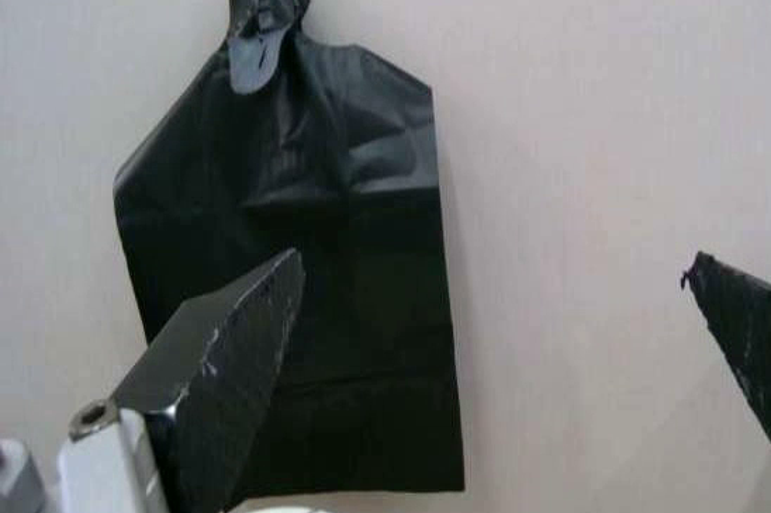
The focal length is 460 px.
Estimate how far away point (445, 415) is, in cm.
46.2
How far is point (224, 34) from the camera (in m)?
0.452
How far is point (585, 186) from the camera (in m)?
0.467
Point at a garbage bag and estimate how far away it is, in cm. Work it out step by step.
Position in the image: (296, 144)
Edges: (121, 238), (440, 209)
Size in the image = √((440 − 121)² + (238 − 209)²) = 320 px
Actual size ≈ 30.1 cm
Depth = focal length × actual size / size in the image = 460 × 30.1 / 320 = 43.3 cm
